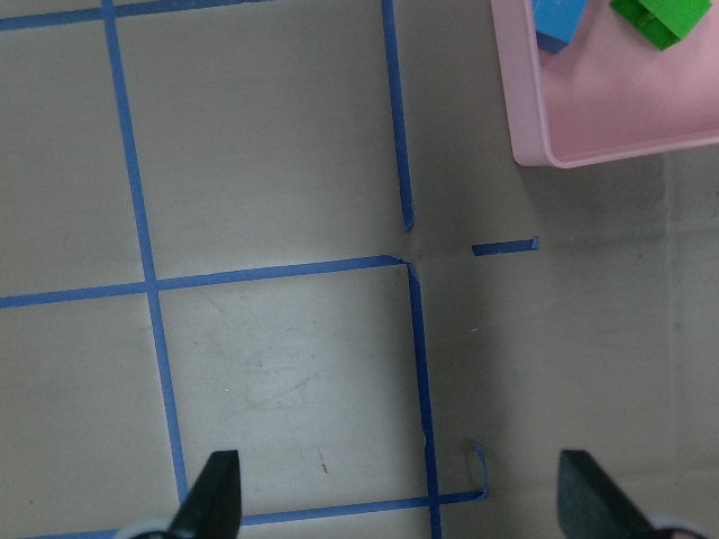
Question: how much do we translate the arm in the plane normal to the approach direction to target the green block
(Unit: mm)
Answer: right by 230 mm and up by 229 mm

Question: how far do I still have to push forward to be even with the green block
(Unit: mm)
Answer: 288 mm

